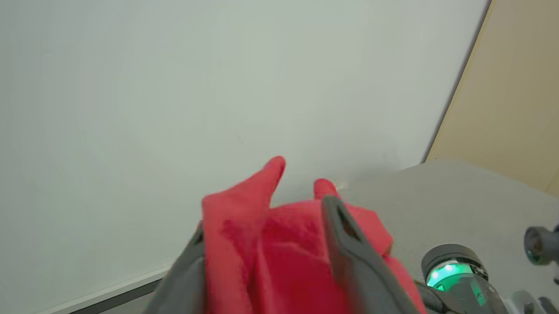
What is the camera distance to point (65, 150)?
477mm

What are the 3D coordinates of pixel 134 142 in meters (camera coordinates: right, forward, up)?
(-0.294, 0.555, 0.029)

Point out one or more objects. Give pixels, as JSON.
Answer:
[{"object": "clothing", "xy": [270, 289]}]

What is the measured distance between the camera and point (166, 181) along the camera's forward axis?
2.069 ft

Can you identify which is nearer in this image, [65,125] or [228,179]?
[65,125]

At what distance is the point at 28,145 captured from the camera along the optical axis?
0.44 meters

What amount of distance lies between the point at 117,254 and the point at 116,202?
0.445 ft

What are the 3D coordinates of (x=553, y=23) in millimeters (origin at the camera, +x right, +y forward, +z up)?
(956, 973, 470)

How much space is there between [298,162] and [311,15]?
422mm

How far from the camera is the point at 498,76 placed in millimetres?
1235

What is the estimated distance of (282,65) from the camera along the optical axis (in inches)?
29.10

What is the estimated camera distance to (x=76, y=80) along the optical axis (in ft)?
1.51

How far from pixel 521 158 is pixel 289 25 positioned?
1.23 meters

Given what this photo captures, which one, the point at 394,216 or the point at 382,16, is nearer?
the point at 394,216

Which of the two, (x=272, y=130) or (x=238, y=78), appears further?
(x=272, y=130)

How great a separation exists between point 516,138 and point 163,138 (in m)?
1.46

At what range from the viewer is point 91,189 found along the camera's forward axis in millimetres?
526

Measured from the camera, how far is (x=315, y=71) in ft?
2.70
